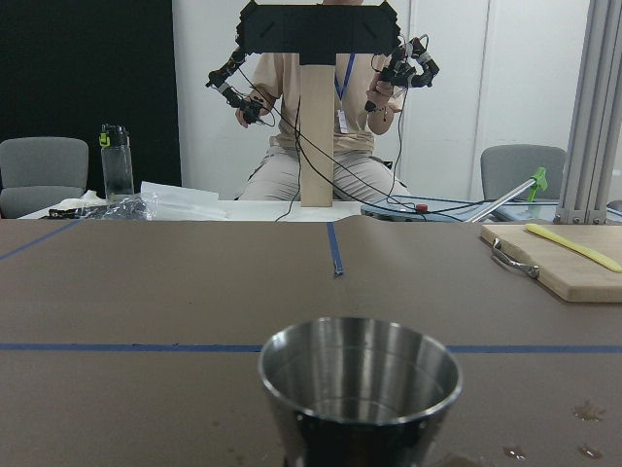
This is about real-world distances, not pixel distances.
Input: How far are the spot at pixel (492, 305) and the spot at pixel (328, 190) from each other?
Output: ~93cm
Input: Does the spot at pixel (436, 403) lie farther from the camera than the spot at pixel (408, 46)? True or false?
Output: false
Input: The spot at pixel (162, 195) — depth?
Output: ~113cm
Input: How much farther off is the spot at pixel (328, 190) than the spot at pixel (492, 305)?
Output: ~90cm
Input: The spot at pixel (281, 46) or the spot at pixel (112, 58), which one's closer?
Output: the spot at pixel (281, 46)
